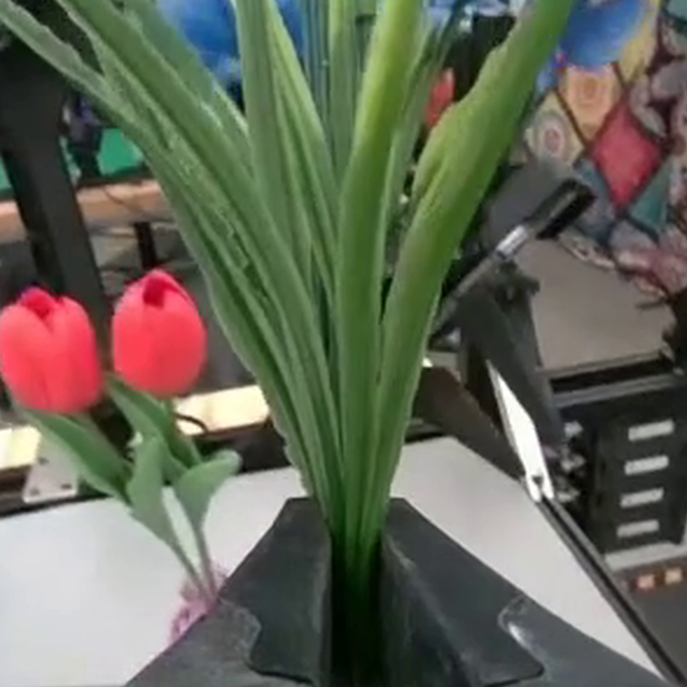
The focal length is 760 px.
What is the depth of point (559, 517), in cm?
62.4
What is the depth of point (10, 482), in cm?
73.6
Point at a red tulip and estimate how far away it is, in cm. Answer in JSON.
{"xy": [43, 330], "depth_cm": 26.3}
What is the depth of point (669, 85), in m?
2.58
